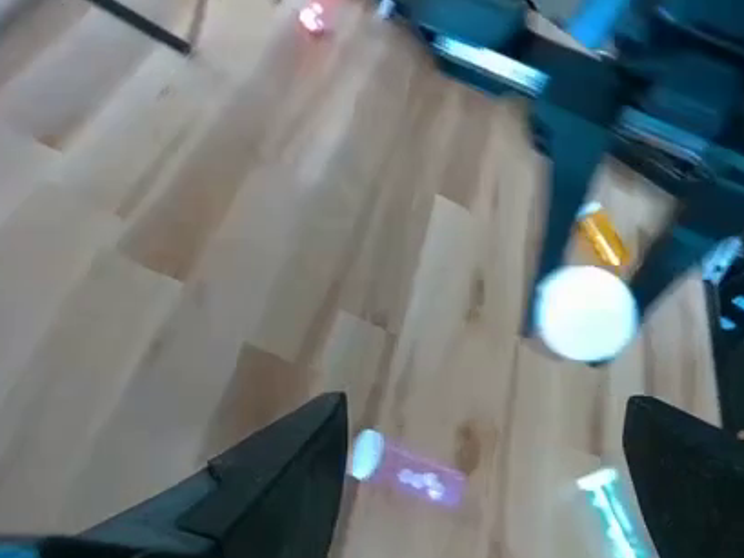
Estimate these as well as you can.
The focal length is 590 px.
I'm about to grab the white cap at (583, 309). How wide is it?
0.031 m
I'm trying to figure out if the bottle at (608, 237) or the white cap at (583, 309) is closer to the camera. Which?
The white cap
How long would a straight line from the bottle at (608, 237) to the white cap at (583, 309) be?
0.379 m
